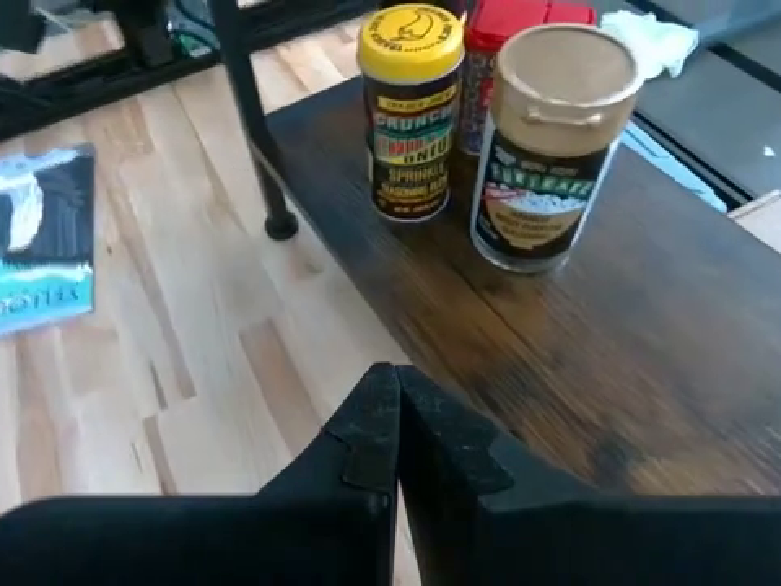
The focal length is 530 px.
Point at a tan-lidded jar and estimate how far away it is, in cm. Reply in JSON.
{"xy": [567, 80], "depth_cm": 21.3}
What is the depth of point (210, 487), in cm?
35.3
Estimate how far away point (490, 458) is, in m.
0.066
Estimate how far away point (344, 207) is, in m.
0.303
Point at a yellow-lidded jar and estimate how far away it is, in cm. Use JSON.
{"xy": [410, 34], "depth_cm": 24.3}
